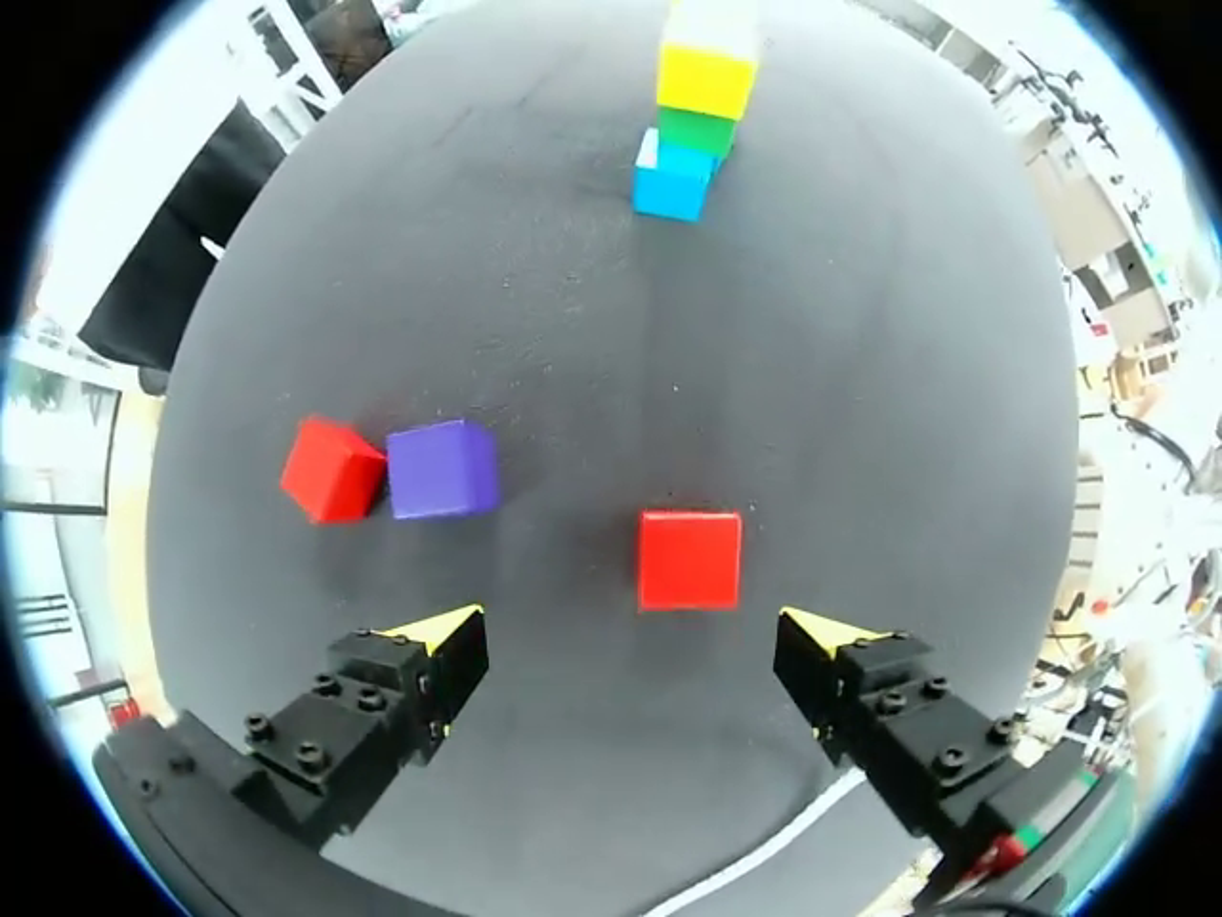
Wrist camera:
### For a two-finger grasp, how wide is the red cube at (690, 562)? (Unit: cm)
3.2

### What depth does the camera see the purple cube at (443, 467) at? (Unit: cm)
11.8

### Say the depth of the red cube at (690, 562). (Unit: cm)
11.8

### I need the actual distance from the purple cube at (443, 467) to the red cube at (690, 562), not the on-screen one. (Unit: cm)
8.2

